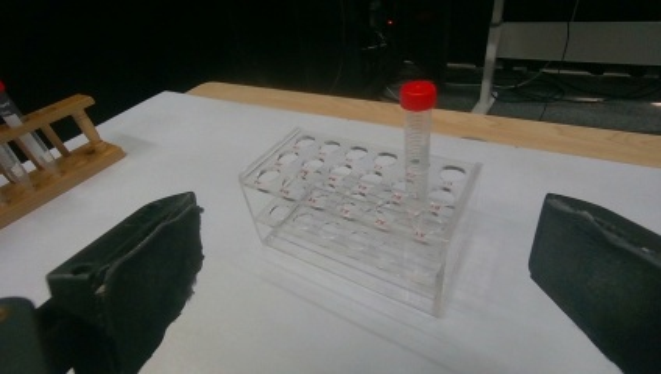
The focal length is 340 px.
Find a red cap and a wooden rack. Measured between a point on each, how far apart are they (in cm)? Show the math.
Red cap: pixel (417, 92), depth ≈ 19.6 cm
Wooden rack: pixel (83, 161), depth ≈ 43.2 cm
Difference across the image ≈ 36.8 cm
Depth difference = 43.2 - 19.6 = 23.6 cm
Distance = sqrt(difference across the image^2 + depth difference^2) = sqrt(36.8^2 + 23.6^2) = 43.7 cm
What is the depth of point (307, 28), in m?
1.473
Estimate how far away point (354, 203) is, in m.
0.217
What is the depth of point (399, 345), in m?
0.210
